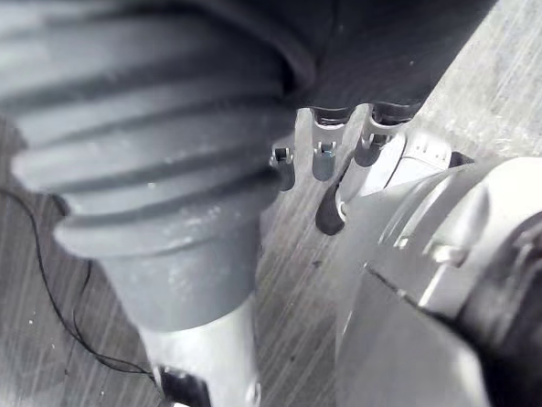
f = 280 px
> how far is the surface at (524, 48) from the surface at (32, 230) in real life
About 1058 millimetres
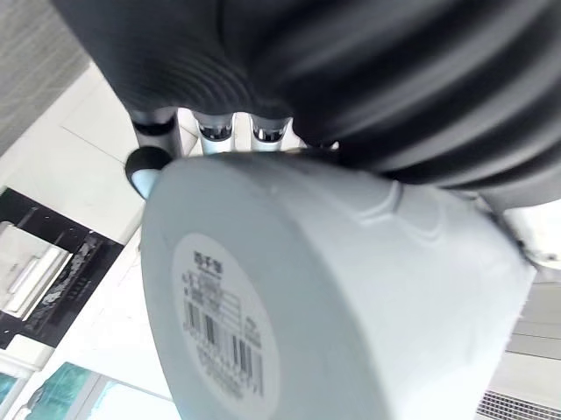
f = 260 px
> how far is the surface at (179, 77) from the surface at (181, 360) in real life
About 86 millimetres
